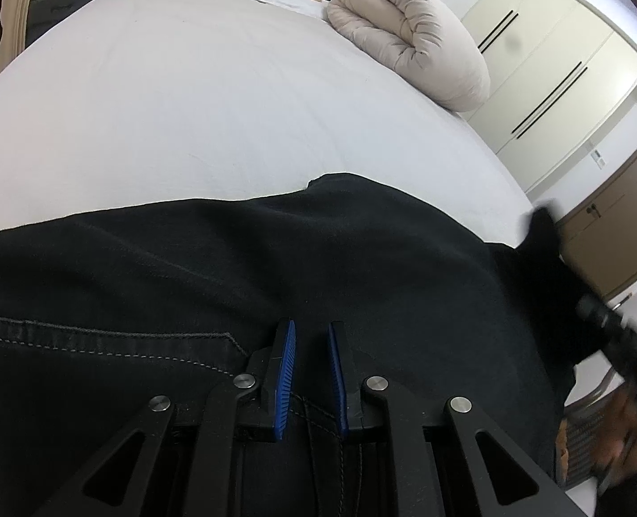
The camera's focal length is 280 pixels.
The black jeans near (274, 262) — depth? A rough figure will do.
~13 cm
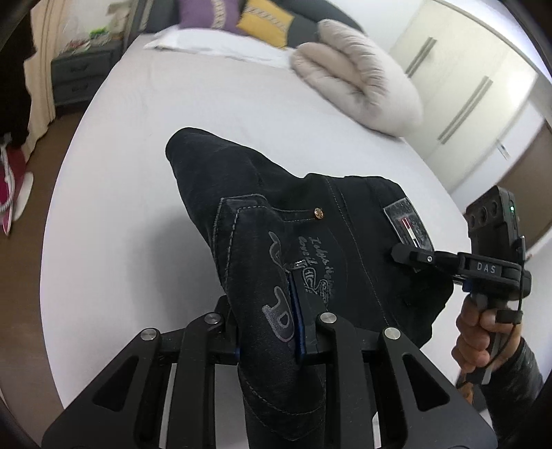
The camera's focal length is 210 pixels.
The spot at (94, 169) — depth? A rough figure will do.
~26 cm
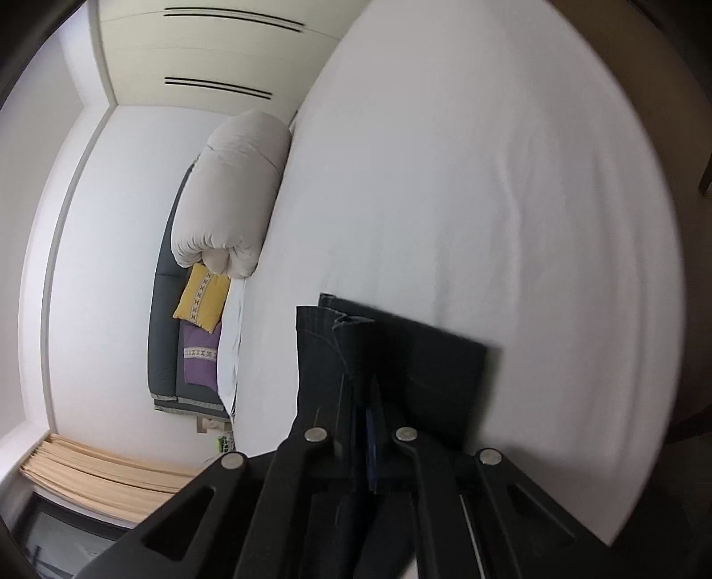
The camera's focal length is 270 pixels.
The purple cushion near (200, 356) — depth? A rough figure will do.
~141 cm
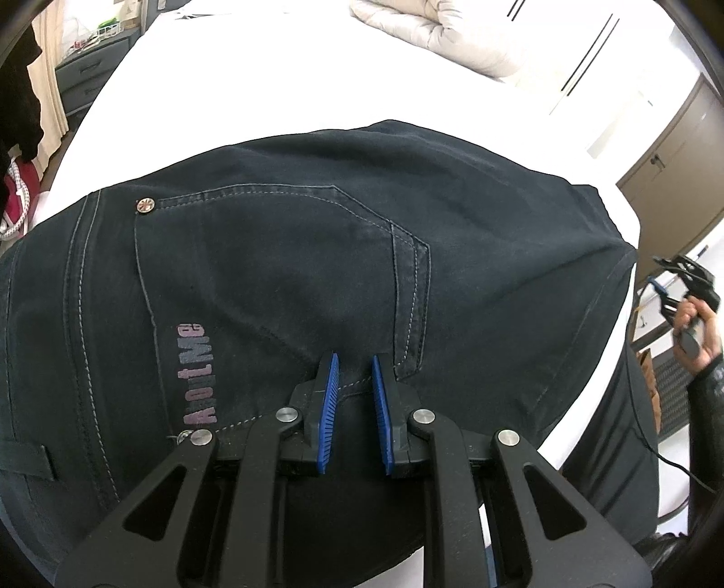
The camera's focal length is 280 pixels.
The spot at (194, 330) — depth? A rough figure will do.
~11 cm
